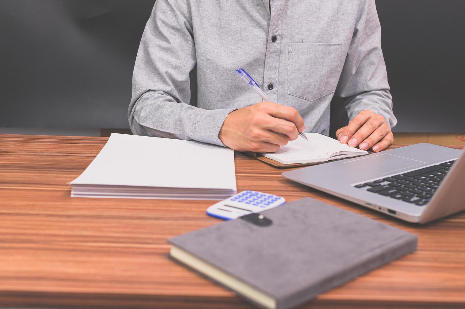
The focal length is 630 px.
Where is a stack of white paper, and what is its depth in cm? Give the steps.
Pixel: (157, 170)
Edges: (69, 183), (234, 169)
Size in the image = sqrt((234 - 69)^2 + (183 - 169)^2) = 166 px
Real size: about 22.6 cm
Distance = focal length * real size / size in the image = 630 * 22.6 / 166 = 85.8 cm
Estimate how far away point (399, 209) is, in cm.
74.2
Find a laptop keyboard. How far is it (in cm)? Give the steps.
Pixel: (410, 184)
Edges: (355, 187), (445, 175)
Size in the image = sqrt((445 - 355)^2 + (187 - 175)^2) = 91 px
Real size: about 11.6 cm
Distance = focal length * real size / size in the image = 630 * 11.6 / 91 = 80.3 cm
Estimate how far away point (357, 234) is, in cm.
66.4
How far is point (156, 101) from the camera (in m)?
1.168
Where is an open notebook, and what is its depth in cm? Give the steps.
Pixel: (309, 151)
Edges: (247, 153), (366, 151)
Size in the image = sqrt((366 - 247)^2 + (153 - 151)^2) = 119 px
Real size: about 19.0 cm
Distance = focal length * real size / size in the image = 630 * 19.0 / 119 = 100.6 cm
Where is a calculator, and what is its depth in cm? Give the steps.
Pixel: (244, 205)
Edges: (206, 211), (283, 197)
Size in the image = sqrt((283 - 206)^2 + (211 - 197)^2) = 78 px
Real size: about 9.4 cm
Distance = focal length * real size / size in the image = 630 * 9.4 / 78 = 75.9 cm
